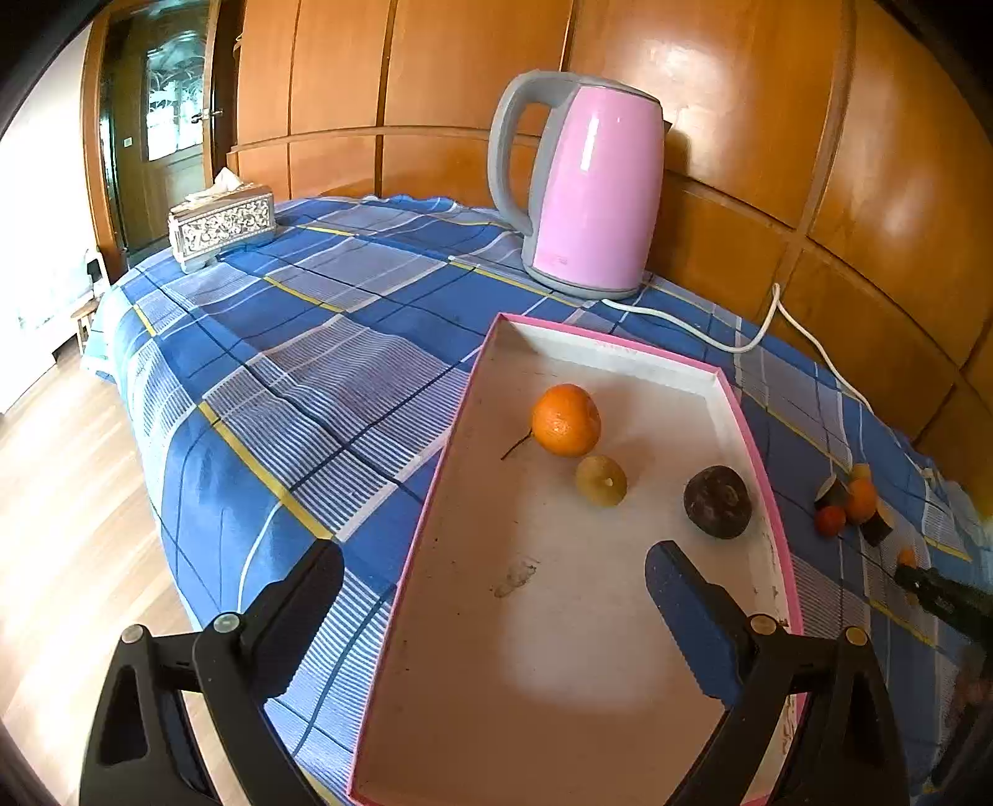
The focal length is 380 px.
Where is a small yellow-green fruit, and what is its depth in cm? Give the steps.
Pixel: (601, 480)
Edge pixels: (581, 460), (621, 500)
Size in the image = sqrt((621 - 581)**2 + (500 - 460)**2) = 57 px
True size ~ 3.0 cm
Depth = focal length * true size / size in the image = 380 * 3.0 / 57 = 20.0 cm
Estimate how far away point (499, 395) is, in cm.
25.2
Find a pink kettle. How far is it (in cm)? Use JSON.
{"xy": [588, 225], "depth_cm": 33.2}
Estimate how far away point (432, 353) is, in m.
0.29
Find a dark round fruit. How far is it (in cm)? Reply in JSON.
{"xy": [715, 496], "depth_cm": 18.4}
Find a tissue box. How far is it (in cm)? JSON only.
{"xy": [205, 227], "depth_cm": 37.0}
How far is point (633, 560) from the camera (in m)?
0.18
